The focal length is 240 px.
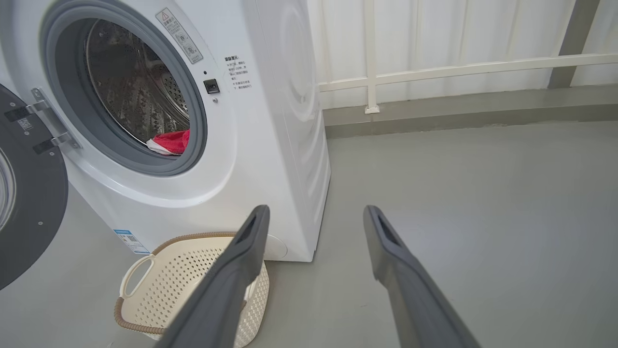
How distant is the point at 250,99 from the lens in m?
0.360

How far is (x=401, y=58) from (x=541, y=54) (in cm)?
55.0

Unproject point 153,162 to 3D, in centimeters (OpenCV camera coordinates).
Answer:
(-34.4, -2.3, 52.7)

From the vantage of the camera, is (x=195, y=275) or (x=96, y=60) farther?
(x=195, y=275)

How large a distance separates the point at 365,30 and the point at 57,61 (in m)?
1.009

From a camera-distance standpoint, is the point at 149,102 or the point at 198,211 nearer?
the point at 198,211

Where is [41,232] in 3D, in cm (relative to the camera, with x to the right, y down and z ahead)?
(-53.8, 12.0, 45.5)

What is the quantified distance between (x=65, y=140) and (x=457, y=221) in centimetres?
93.6

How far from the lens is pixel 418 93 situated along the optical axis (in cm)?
117.5

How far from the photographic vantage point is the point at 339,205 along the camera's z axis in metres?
0.754

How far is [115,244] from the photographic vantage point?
0.804 m

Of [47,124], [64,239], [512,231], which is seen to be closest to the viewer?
[47,124]

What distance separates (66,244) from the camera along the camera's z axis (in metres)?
0.851

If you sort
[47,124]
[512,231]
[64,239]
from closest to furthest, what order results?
1. [47,124]
2. [512,231]
3. [64,239]

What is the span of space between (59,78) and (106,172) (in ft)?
0.691

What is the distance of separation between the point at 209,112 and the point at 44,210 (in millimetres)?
408

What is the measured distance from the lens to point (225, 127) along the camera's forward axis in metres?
0.416

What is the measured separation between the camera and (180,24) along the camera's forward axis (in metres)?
0.333

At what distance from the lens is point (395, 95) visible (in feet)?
3.955

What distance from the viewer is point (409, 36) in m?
1.008

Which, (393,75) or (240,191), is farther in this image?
(393,75)

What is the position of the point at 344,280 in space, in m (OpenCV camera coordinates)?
(0.081, 0.243, 0.537)

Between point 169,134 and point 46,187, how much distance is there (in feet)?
0.828
